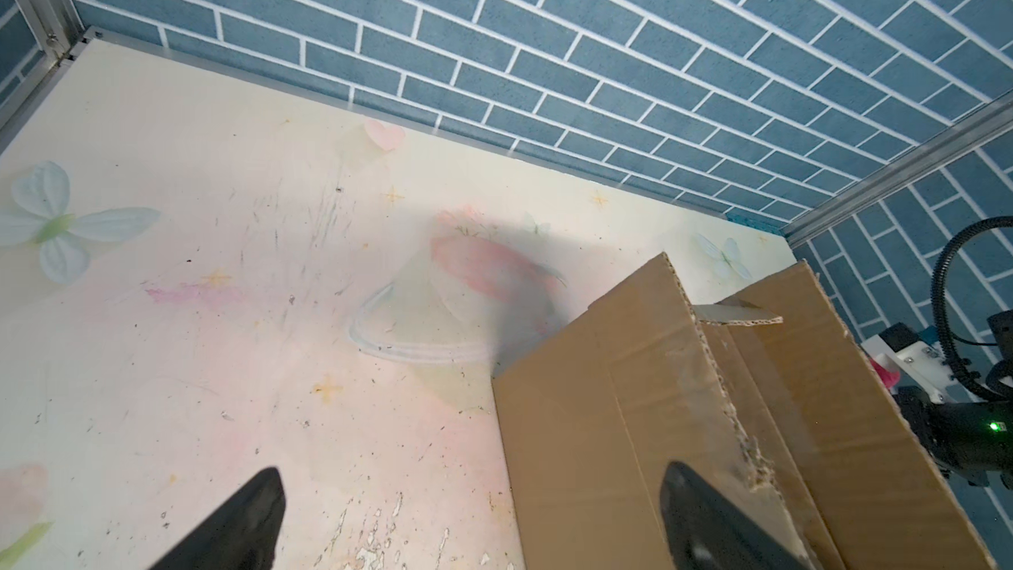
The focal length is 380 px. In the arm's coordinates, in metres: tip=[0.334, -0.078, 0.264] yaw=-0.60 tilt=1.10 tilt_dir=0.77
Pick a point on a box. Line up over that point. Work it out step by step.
Box: pixel (588, 395)
Where the gripper would land: (338, 522)
Offset right in the picture ≈ 0.133 m
Offset up in the picture ≈ 0.063 m
Picture right, in the arm's axes = (cos(yaw), sin(yaw)) = (cos(-0.60), sin(-0.60)) = (0.825, -0.565)
Picture up, in the arm's axes = (-sin(yaw), cos(yaw)) = (0.565, 0.825)
Move = offset right * picture right + offset up * picture up = 0.133 * (0.825, -0.565) + 0.063 * (0.565, 0.825) = (0.145, -0.023) m
Goal = tip + move = (0.334, -0.078) + (0.145, -0.023) = (0.479, -0.101) m
Length of the move = sqrt(0.145^2 + (-0.023)^2) = 0.147 m
Lined up before the move (within 0.02 m)? 0.147 >= 0.02, so no
